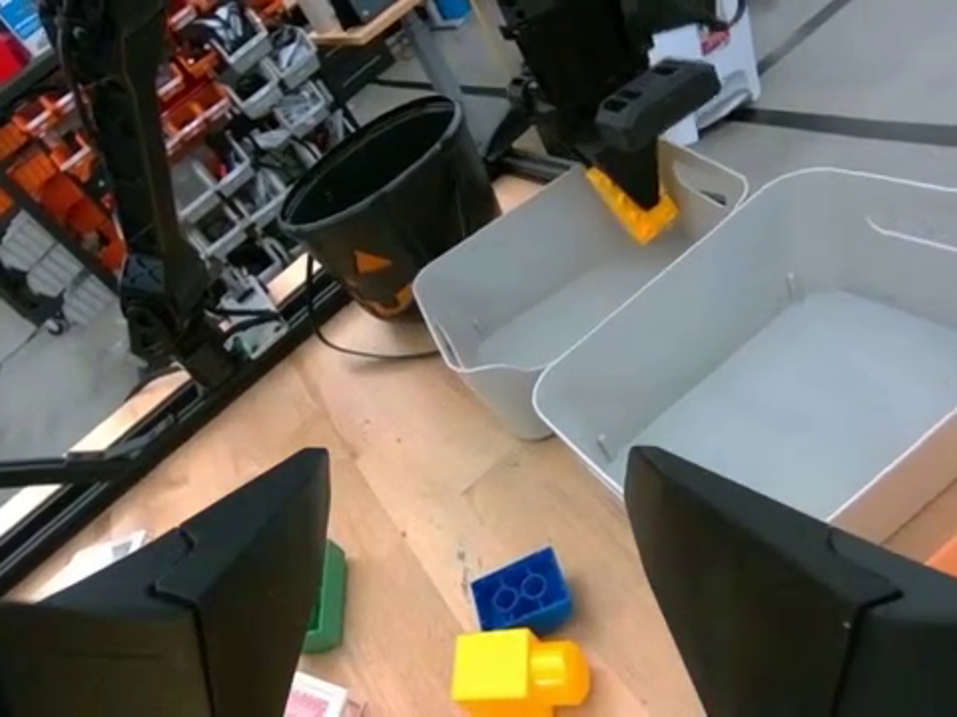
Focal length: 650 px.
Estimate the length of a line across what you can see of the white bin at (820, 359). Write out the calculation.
Actual size ≈ 15.5 cm
Opposite edges: (721, 225), (943, 489)
Apparent size = √((943 - 721)² + (489 - 225)²) = 345 px
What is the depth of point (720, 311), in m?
0.357
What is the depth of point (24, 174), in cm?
222.8
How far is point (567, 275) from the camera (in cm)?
49.0
